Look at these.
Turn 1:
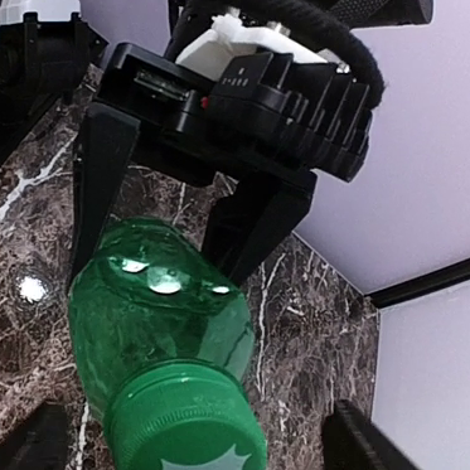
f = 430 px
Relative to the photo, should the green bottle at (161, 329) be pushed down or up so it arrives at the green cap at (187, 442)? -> down
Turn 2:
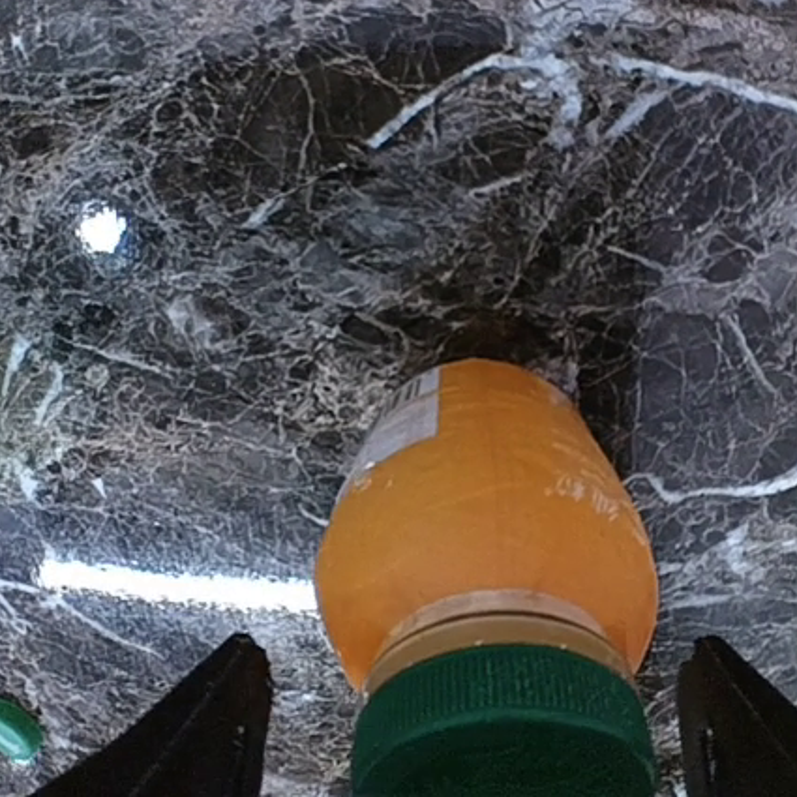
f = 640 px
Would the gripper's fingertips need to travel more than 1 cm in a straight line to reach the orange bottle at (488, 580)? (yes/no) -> Yes
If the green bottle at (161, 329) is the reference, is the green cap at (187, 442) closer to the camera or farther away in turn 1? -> closer
